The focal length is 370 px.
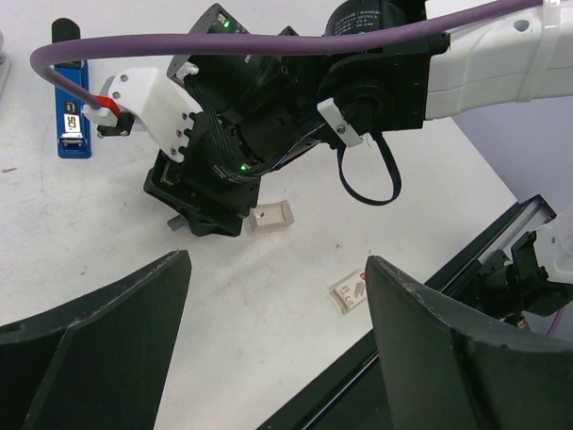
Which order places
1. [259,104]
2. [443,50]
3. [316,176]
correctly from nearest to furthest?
[443,50] → [259,104] → [316,176]

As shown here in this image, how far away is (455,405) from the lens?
0.066 meters

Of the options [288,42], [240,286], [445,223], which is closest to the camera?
[288,42]

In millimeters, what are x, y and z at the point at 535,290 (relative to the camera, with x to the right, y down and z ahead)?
(297, 90, 435)

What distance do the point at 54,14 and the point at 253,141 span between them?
398 mm

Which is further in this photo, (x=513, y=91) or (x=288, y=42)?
(x=513, y=91)

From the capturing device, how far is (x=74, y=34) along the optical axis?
400 mm

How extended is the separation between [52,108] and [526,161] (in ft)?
2.556

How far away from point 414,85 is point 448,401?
18.3 cm

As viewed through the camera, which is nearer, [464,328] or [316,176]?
[464,328]

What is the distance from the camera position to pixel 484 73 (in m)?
0.205

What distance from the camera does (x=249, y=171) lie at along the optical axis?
0.297 metres

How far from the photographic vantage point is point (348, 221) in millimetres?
509

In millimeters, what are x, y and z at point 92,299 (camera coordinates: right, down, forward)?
(-50, 22, 94)

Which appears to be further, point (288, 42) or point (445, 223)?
point (445, 223)

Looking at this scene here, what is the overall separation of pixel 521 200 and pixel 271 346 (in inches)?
24.44

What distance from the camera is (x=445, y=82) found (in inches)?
8.27

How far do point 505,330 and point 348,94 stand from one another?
0.167m

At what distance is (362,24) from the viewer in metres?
0.214

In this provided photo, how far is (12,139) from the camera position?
1.261 feet

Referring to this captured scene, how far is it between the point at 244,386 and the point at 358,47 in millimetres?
320

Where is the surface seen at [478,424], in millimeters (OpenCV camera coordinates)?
(33, 36, 63)

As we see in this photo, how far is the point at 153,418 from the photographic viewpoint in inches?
4.47
